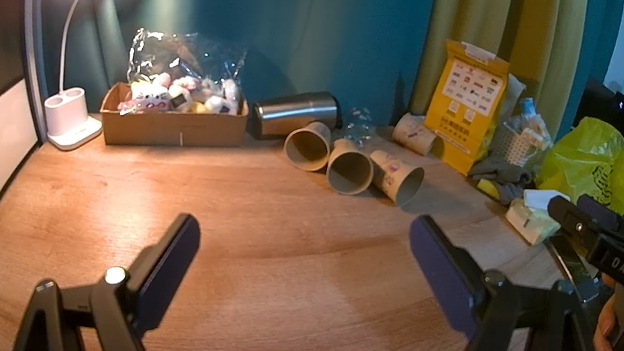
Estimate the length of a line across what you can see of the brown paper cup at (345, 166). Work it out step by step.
True span ~ 7.4 cm
Edge pixels: (328, 161), (373, 175)
Span in pixels = sqrt((373 - 328)**2 + (175 - 161)**2) = 47 px
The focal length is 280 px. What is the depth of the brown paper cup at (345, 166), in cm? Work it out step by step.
Distance = focal length * true span / span in pixels = 280 * 7.4 / 47 = 44.1 cm
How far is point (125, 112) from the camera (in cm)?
38.1
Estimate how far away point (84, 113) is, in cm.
41.2
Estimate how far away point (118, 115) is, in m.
0.382
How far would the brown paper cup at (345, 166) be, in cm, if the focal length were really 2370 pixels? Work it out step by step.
Distance = focal length * true span / span in pixels = 2370 * 7.4 / 47 = 373.1 cm
